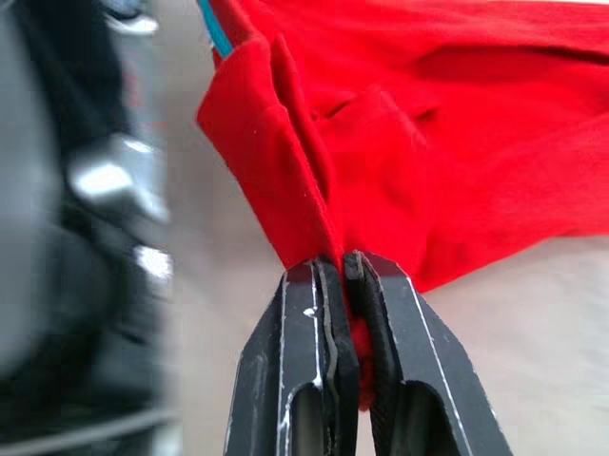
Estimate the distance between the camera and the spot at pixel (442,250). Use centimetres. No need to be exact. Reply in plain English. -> The scene depth at the spot at pixel (442,250) is 14 cm.
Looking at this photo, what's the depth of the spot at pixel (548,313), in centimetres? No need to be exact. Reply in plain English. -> The spot at pixel (548,313) appears at a camera distance of 15 cm.
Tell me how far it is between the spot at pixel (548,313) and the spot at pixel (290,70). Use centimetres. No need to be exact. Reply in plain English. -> The distance of the spot at pixel (548,313) from the spot at pixel (290,70) is about 14 cm.
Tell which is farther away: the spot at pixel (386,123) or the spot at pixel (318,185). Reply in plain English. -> Depth comparison of the spot at pixel (386,123) and the spot at pixel (318,185): the farther is the spot at pixel (386,123).
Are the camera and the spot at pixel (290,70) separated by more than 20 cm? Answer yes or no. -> No
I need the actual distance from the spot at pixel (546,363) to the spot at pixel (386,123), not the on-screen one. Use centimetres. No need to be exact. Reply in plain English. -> The vector from the spot at pixel (546,363) to the spot at pixel (386,123) has a length of 11 cm.
